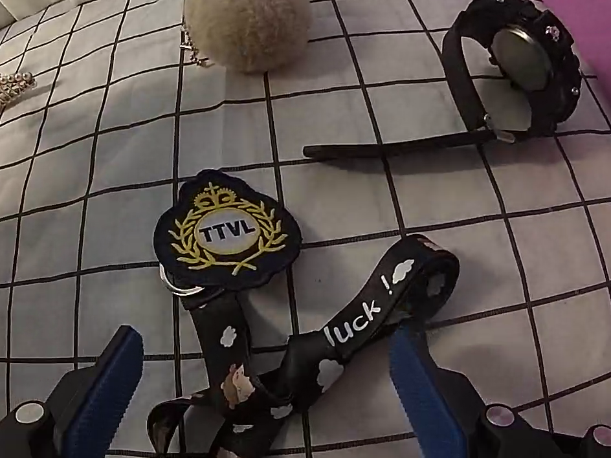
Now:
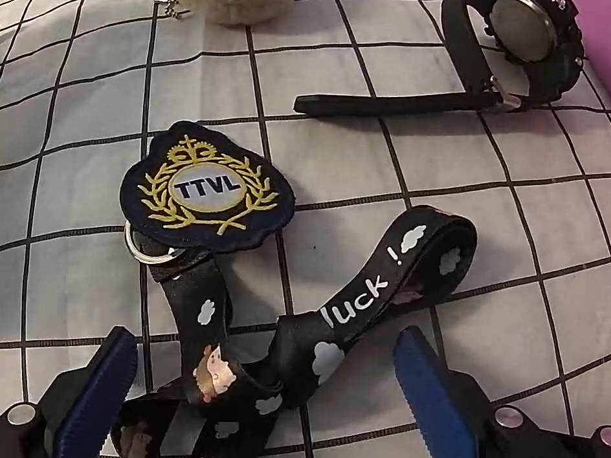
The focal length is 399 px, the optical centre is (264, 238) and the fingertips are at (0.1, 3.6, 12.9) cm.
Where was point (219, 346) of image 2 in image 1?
[242, 365]
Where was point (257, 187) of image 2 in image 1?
[270, 229]
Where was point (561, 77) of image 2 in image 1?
[556, 108]
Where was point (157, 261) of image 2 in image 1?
[187, 293]
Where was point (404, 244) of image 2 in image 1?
[395, 274]
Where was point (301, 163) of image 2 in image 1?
[310, 205]
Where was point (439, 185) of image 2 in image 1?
[436, 220]
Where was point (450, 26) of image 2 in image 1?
[448, 66]
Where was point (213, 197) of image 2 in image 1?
[231, 240]
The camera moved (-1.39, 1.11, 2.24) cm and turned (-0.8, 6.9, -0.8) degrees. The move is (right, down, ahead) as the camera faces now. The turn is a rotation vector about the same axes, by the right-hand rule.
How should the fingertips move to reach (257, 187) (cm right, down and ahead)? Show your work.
In image 1: (270, 229)
Lens distortion: small
With the camera's turn undone = (270, 229) rotated by (0.8, -6.9, 0.8) degrees = (222, 223)
Disparity in y = 223 - 187 = 36 px
Pixels from centre = 223 - 238 = -15 px
Depth = (focal length * move down - pixels from centre * move ahead) / disparity = (399 * 1.11 - (-15) * 2.24) / 36 = (442.89 - (-33.6)) / 36 = 476.49 / 36 = 13.2 cm
Right of the camera = (x - centre x) * depth / focal length = (257 - 264) * 13.2 / 399 = -0.2 cm
Down from the camera = (y - centre y) * depth / focal length = (187 - 238) * 13.2 / 399 = -1.7 cm
Offset = (right, down, depth) - fingertips = (-0.2, -1.7, 13.2) - (0.1, 3.6, 12.9) = (-0.3, -5.3, 0.3) cm
Between the fingers? no
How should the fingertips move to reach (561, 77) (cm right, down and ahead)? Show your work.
In image 1: (556, 108)
Lens distortion: too large to triangulate
Estimated depth ~ 12.4 cm
Right of the camera ~ 12.6 cm
Down from the camera ~ -6.8 cm
Offset = (right, down, depth) - fingertips = (12.6, -6.8, 12.4) - (0.1, 3.6, 12.9) = (12.5, -10.4, -0.5) cm
Between the fingers? no
